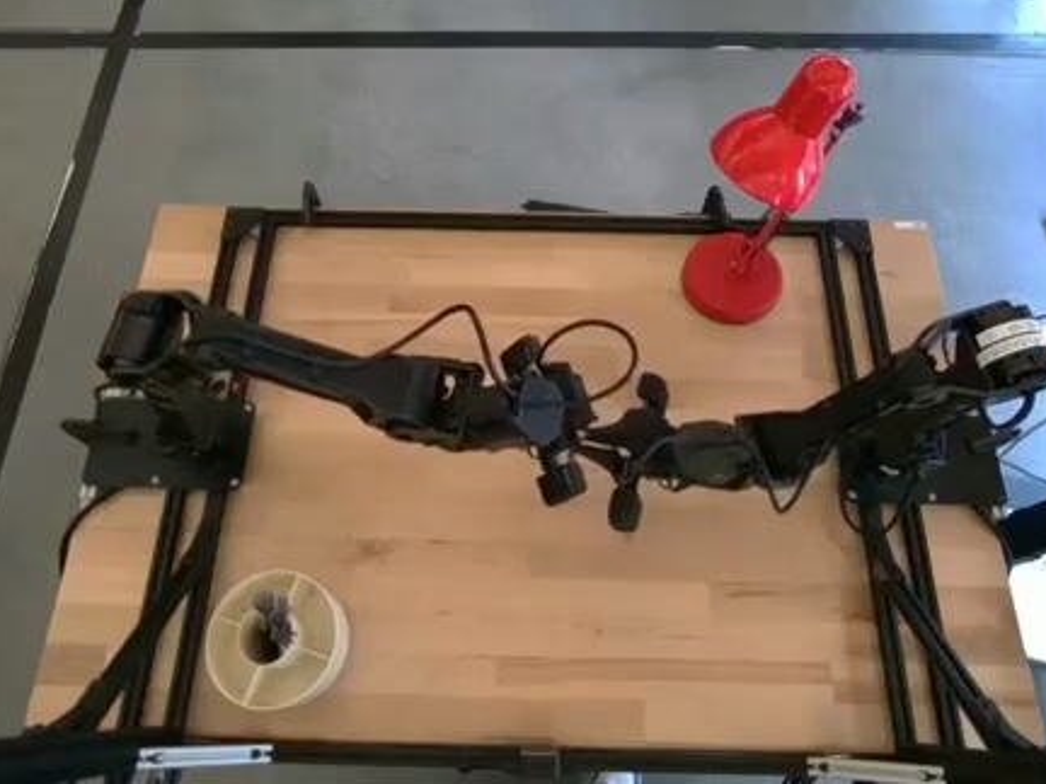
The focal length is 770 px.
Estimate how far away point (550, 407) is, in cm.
71.4
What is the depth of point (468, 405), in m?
0.712
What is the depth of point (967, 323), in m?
0.710
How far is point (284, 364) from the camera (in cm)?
68.0
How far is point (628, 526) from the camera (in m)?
0.878
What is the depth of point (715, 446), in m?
0.790
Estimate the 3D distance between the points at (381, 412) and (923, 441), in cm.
61.4
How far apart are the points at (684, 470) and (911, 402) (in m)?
0.258
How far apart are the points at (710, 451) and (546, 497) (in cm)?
17.6
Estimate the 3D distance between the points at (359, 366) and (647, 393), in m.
0.368
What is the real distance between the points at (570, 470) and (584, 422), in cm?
8.8
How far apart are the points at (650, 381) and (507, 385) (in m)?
0.291
